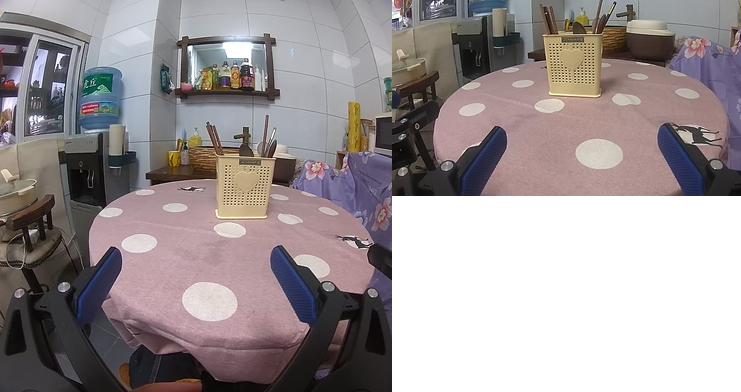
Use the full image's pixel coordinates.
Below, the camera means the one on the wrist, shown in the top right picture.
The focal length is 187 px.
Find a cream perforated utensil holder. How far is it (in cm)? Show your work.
Location: (573, 64)
Opposite edges: (571, 96), (572, 33)
Span in pixels = sqrt((572 - 571)^2 + (96 - 33)^2) = 63 px
Real span ≈ 15.4 cm
Depth = focal length * real span / span in pixels = 187 * 15.4 / 63 = 45.7 cm
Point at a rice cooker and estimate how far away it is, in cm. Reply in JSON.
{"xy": [649, 40], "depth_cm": 78.0}
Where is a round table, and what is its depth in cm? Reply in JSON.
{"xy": [552, 160], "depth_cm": 24.2}
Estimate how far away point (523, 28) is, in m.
1.17
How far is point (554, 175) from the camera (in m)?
0.21
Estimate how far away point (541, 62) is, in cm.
83.7
